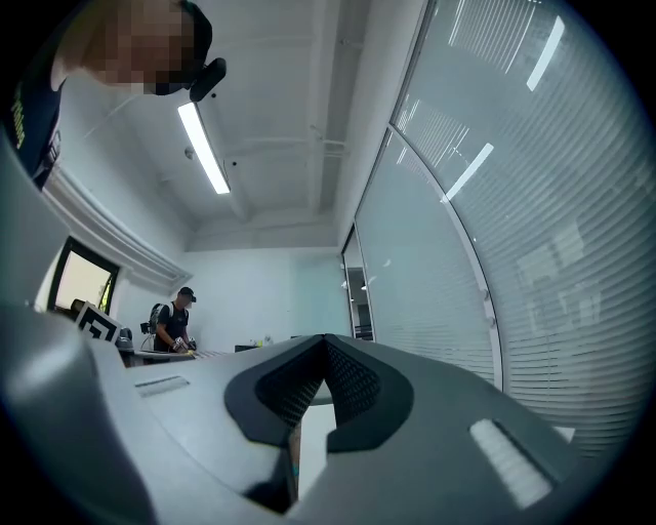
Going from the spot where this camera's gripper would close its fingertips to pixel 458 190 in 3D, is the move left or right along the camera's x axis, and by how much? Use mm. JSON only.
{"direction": "right", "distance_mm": 545}

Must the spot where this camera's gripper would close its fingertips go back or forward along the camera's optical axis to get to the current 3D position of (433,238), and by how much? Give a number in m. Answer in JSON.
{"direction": "forward", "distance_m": 0.561}

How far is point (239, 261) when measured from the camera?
248.6 centimetres

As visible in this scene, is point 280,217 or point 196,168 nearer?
point 196,168

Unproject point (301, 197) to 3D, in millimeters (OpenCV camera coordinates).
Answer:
(-491, -1196, 2917)

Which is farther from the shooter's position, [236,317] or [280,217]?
[280,217]

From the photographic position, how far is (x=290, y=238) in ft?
9.269

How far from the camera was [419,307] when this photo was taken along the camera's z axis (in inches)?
30.07

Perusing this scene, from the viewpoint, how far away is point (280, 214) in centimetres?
305.2

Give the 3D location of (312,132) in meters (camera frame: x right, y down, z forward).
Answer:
(-0.196, -1.683, 1.742)

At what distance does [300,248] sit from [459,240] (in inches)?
95.05

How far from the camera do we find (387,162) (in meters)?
1.014

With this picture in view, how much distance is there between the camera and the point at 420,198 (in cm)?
73.0

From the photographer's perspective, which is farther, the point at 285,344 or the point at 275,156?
the point at 275,156

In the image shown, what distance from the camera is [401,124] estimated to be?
2.520ft

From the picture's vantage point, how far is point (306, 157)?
2.174 metres

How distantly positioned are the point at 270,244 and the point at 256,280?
71.3 cm

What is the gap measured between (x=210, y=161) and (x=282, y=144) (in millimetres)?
1048

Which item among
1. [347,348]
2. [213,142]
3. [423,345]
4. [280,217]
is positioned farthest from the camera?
[280,217]

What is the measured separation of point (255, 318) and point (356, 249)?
74.90 inches

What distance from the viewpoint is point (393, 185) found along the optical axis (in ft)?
3.240

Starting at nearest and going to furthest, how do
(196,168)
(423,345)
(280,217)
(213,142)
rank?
(423,345)
(213,142)
(196,168)
(280,217)

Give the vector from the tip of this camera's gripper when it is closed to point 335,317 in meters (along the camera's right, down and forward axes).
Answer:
(0.142, 0.846, 2.137)

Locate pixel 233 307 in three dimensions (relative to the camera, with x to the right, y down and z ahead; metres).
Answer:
(-1.463, 0.771, 2.146)

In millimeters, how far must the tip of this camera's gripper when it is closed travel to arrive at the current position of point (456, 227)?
691

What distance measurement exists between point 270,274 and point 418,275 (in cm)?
220.6

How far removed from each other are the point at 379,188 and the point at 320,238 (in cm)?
180.0
